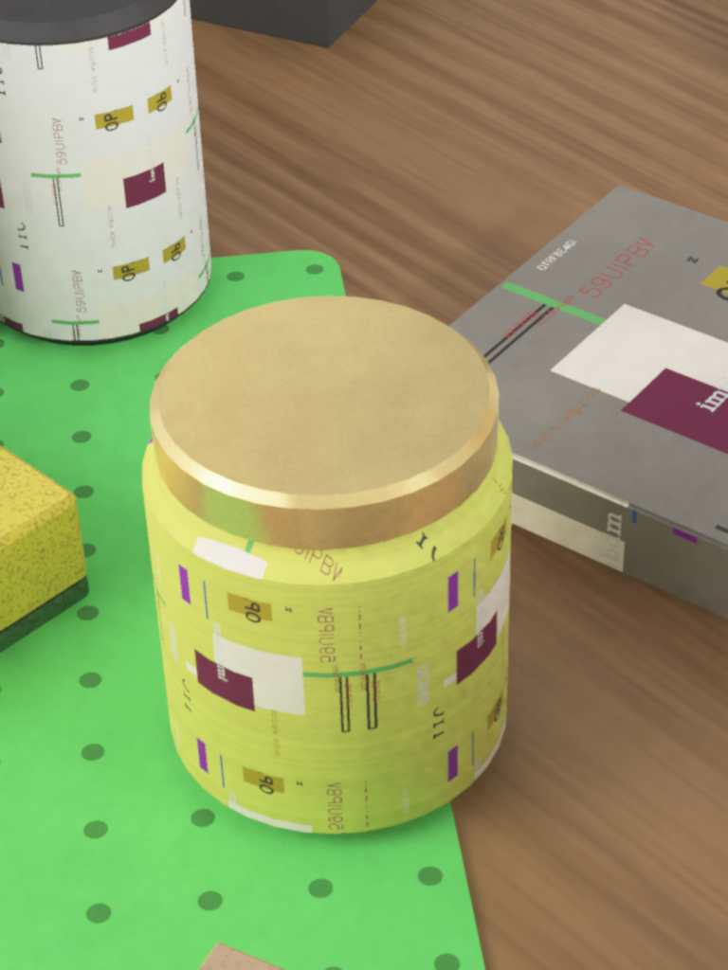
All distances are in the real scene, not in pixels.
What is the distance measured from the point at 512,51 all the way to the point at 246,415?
0.383 m

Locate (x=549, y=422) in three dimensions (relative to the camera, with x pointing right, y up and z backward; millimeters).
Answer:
(51, 17, -595)

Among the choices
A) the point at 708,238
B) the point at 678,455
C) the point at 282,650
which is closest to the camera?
the point at 282,650

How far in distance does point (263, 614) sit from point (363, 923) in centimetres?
8.0

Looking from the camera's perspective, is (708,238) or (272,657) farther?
(708,238)

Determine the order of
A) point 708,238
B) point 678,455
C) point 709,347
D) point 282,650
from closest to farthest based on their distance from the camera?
1. point 282,650
2. point 678,455
3. point 709,347
4. point 708,238

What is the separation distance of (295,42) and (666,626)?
34.4cm

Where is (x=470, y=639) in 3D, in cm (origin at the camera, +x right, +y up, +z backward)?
(2.4, -3.5, -48.5)

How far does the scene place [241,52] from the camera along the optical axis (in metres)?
0.817

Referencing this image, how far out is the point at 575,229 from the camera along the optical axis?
0.669 meters

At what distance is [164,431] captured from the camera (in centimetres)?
46.5

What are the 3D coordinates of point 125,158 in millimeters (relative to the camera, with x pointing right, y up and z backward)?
(-69, 95, -628)

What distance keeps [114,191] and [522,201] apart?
160 millimetres

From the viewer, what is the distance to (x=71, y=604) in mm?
575

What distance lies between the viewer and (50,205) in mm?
632

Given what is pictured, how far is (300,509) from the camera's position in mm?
447

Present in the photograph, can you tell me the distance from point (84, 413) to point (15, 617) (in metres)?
0.099

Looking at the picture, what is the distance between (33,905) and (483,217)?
0.314 metres

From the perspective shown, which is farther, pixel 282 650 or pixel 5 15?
pixel 5 15

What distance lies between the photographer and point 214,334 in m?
0.492

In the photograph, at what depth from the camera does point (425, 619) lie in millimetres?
469

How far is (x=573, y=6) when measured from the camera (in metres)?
0.839
